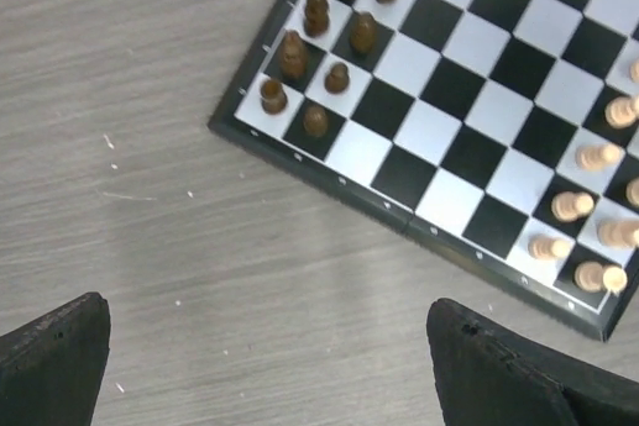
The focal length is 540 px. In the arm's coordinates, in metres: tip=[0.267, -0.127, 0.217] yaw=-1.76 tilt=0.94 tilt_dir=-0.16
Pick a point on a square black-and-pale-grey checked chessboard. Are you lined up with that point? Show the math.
Square black-and-pale-grey checked chessboard: at (517, 24)
Going straight down, the gripper lands at: (285, 292)
Error right in the picture ≈ 0.145 m
Error up in the picture ≈ 0.166 m
Picture right, in the arm's axes = (cos(yaw), sin(yaw)) = (cos(-1.76), sin(-1.76)) = (-0.188, -0.982)
Picture up, in the arm's axes = (-sin(yaw), cos(yaw)) = (0.982, -0.188)
Move = error right * picture right + error up * picture up = 0.145 * (-0.188, -0.982) + 0.166 * (0.982, -0.188) = (0.136, -0.174) m
Goal = tip + move = (0.267, -0.127) + (0.136, -0.174) = (0.403, -0.301) m
Distance to move = sqrt(0.136^2 + (-0.174)^2) = 0.221 m
Lined up (within 0.02 m)? 0.221 >= 0.02, so no
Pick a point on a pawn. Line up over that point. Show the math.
Pawn: at (335, 83)
Going straight down, the gripper lands at: (285, 292)
Error right in the picture ≈ 0.032 m
Error up in the picture ≈ 0.126 m
Picture right, in the arm's axes = (cos(yaw), sin(yaw)) = (cos(-1.76), sin(-1.76)) = (-0.188, -0.982)
Picture up, in the arm's axes = (-sin(yaw), cos(yaw)) = (0.982, -0.188)
Move = error right * picture right + error up * picture up = 0.032 * (-0.188, -0.982) + 0.126 * (0.982, -0.188) = (0.118, -0.055) m
Goal = tip + move = (0.267, -0.127) + (0.118, -0.055) = (0.385, -0.182) m
Distance to move = sqrt(0.118^2 + (-0.055)^2) = 0.130 m
Lined up already (within 0.02 m)? 0.130 >= 0.02, so no
